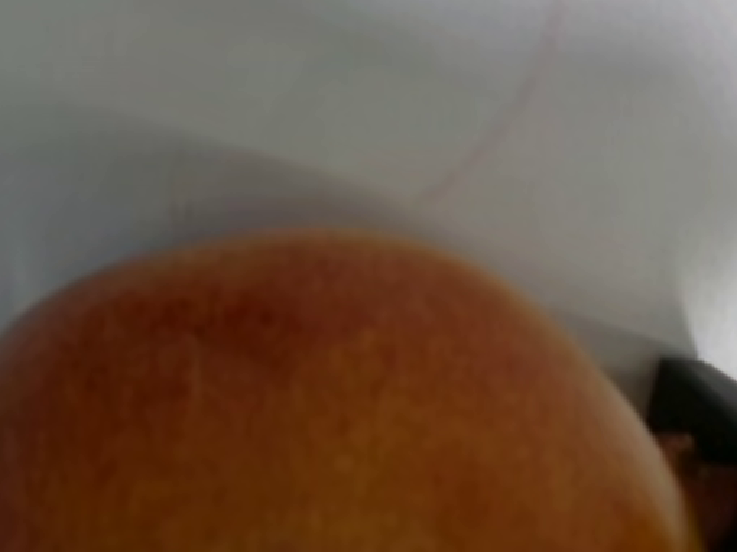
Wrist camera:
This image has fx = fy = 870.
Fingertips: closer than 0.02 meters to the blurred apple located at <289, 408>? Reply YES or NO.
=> NO
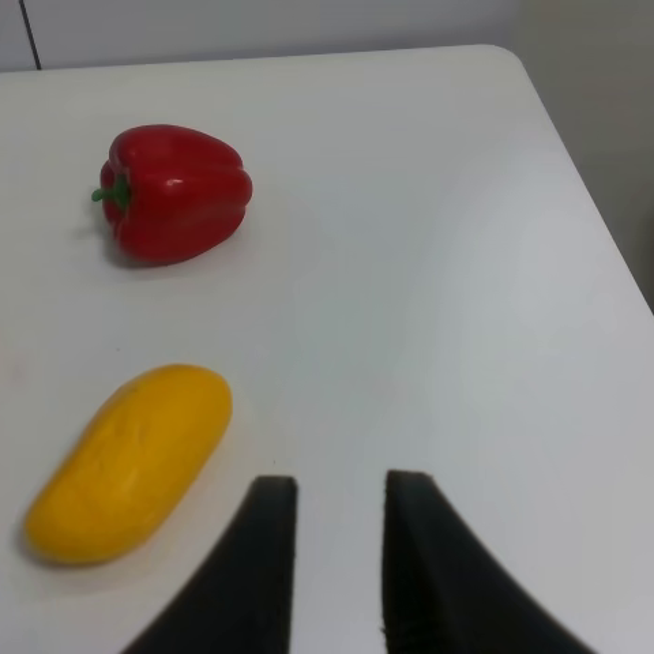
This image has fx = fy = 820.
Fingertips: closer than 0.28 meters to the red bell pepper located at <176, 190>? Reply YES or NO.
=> NO
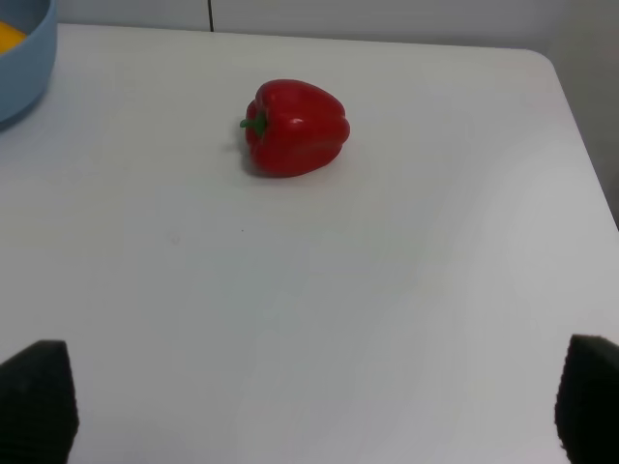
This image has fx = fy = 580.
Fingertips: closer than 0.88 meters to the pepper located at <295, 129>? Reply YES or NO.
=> YES
